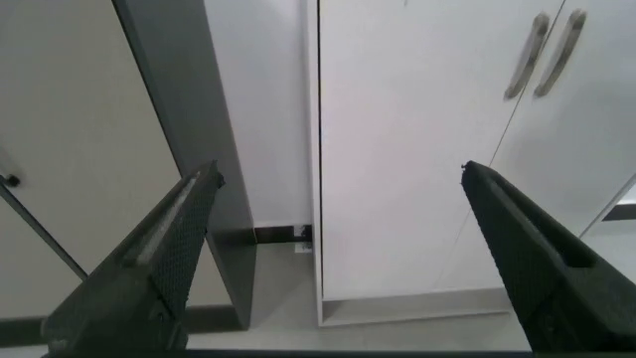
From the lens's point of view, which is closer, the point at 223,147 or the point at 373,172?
the point at 373,172

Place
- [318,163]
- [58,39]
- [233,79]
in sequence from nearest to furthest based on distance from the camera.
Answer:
[58,39], [318,163], [233,79]

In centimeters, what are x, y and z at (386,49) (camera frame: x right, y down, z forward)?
(6.7, -13.1, 31.0)

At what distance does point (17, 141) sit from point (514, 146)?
595mm

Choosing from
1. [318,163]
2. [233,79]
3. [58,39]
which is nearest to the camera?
[58,39]

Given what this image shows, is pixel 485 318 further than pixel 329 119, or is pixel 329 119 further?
pixel 485 318

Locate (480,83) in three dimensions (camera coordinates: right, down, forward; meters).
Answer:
(0.174, -0.109, 0.340)

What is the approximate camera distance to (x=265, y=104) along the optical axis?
0.654 meters

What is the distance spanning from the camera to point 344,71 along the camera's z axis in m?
0.327

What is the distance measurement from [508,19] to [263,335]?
755mm

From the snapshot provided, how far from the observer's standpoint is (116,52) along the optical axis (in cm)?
30.9

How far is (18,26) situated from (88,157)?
6.03 inches

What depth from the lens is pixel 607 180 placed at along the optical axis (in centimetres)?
45.4

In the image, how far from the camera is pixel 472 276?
66.2 cm

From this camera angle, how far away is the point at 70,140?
14.78 inches

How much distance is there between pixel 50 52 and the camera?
0.996 ft

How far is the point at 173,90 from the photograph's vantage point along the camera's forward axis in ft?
1.260

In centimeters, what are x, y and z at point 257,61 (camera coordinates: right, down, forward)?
(-10.6, -22.6, 58.7)

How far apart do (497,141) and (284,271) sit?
642 mm

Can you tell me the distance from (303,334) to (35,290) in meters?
0.542

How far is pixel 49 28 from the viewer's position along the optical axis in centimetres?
28.9

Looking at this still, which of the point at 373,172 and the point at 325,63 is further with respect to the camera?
the point at 373,172

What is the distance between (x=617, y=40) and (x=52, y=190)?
67.1 cm
